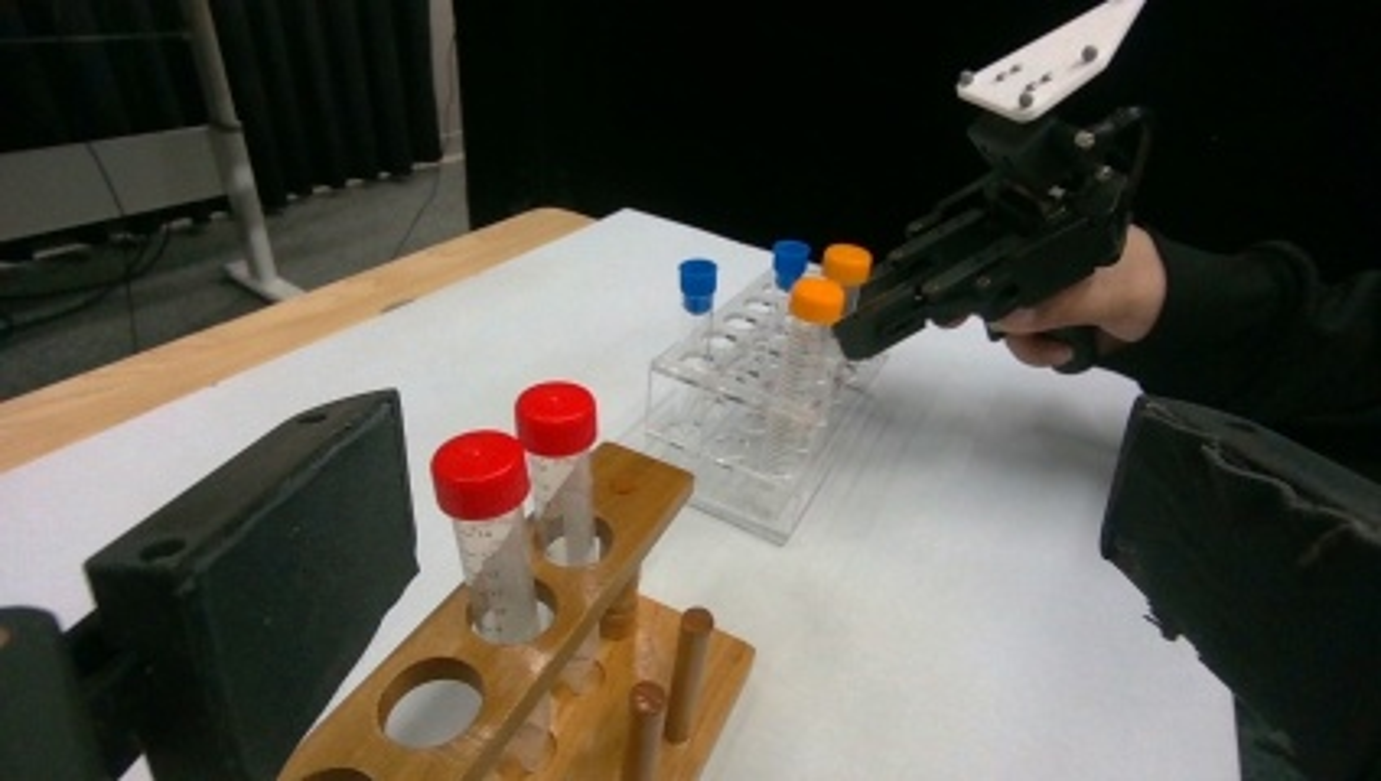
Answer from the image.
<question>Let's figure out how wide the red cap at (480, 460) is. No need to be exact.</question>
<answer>2 cm</answer>
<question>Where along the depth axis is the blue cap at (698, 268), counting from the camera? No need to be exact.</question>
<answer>30 cm</answer>
